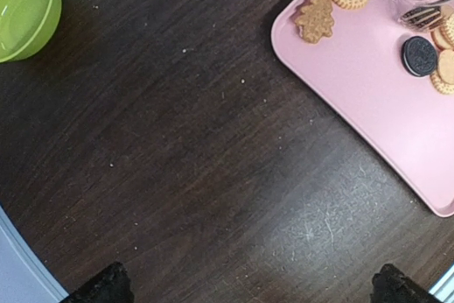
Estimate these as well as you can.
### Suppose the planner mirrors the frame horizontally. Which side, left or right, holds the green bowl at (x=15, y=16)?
right

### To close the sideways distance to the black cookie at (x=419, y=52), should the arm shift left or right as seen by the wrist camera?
right

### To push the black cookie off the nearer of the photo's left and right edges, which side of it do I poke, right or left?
left

